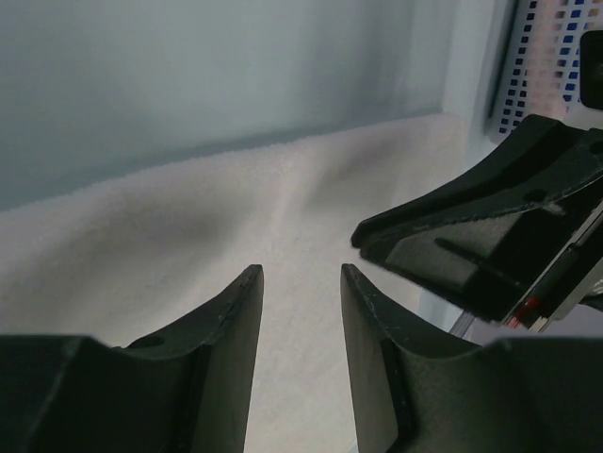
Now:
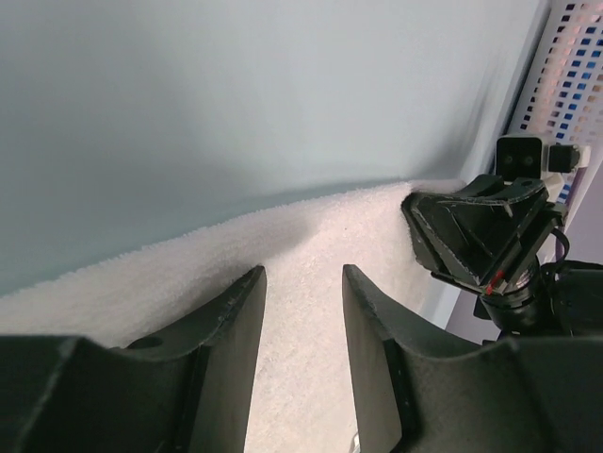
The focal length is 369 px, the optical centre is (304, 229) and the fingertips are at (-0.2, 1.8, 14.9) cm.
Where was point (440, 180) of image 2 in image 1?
[413, 119]
